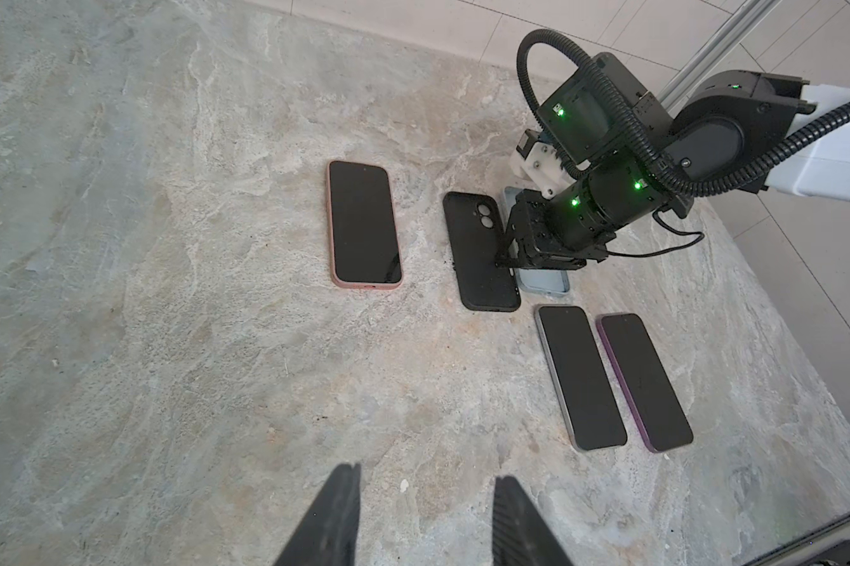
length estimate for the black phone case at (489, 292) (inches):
5.8
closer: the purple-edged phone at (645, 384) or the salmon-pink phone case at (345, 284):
salmon-pink phone case
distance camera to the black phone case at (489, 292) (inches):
18.9
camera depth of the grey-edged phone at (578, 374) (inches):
18.4
